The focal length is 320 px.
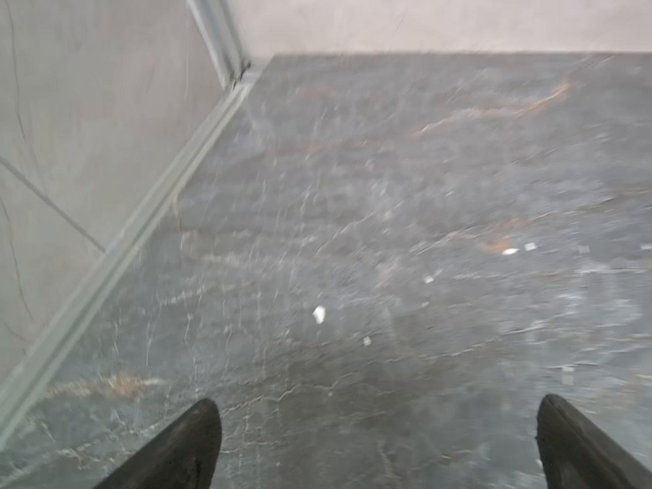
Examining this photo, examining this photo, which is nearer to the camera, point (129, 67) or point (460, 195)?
point (460, 195)

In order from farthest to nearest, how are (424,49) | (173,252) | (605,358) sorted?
1. (424,49)
2. (173,252)
3. (605,358)

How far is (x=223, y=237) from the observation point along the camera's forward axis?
0.25 m

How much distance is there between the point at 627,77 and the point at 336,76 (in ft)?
0.99

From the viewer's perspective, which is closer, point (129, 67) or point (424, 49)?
point (129, 67)

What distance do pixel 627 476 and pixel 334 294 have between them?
16.1cm

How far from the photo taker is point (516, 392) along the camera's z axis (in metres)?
0.15

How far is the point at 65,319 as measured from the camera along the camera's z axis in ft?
1.02

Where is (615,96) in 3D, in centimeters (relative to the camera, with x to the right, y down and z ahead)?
(27.4, -13.1, 26.3)

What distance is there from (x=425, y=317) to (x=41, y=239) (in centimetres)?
30.3

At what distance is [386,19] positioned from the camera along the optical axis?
38.0 centimetres

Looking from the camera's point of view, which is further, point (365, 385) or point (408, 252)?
point (408, 252)

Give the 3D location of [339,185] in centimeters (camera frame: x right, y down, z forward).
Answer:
(1.3, -4.5, 26.3)

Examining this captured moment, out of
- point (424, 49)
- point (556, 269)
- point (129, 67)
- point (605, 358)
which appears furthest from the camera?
point (424, 49)

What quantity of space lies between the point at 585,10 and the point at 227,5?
42.2 cm

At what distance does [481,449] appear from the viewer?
0.467 ft

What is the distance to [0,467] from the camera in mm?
193

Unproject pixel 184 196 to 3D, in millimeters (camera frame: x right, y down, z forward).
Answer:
(-114, -38, 293)

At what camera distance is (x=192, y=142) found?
0.42 m

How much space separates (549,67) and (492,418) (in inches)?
13.42

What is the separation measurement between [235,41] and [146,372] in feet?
1.32

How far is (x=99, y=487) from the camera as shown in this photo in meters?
0.07

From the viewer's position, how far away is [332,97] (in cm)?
34.4
